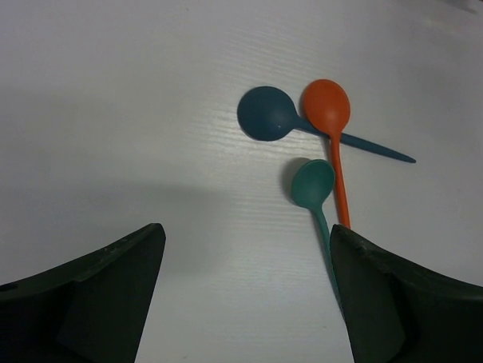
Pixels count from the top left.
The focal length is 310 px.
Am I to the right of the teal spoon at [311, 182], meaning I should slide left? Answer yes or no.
No
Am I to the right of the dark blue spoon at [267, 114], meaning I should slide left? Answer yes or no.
No
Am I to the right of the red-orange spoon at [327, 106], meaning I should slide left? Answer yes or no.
No
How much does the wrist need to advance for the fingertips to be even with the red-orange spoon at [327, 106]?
The approach-axis offset between the TCP and the red-orange spoon at [327, 106] is 13.5 cm.
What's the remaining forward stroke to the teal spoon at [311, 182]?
The gripper's remaining advance to be level with the teal spoon at [311, 182] is 9.0 cm.
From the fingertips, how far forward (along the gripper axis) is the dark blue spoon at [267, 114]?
Counting only the direction the gripper points, the dark blue spoon at [267, 114] is ahead of the jaw tips by 11.9 cm.
